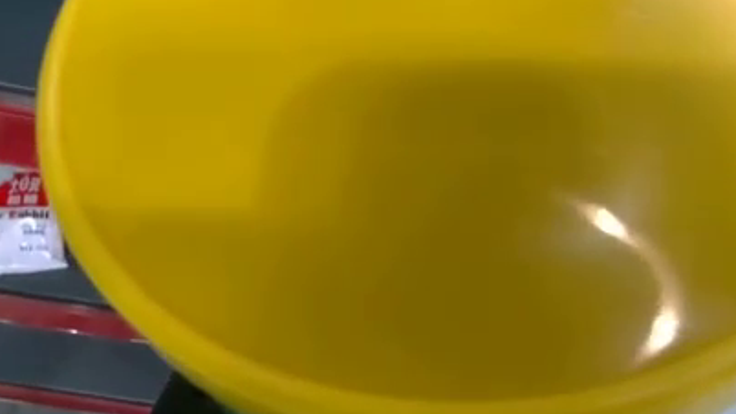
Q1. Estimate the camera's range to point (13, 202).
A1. 66.4 cm

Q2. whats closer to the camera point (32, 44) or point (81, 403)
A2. Point (32, 44)

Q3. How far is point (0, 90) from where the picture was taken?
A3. 31.1 cm

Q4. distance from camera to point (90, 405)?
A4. 97.5 cm

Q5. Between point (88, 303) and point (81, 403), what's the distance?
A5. 40.9 cm

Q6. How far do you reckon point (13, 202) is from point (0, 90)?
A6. 41.5 cm

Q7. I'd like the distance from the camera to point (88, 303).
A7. 67.1 cm

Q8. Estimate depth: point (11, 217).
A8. 66.1 cm

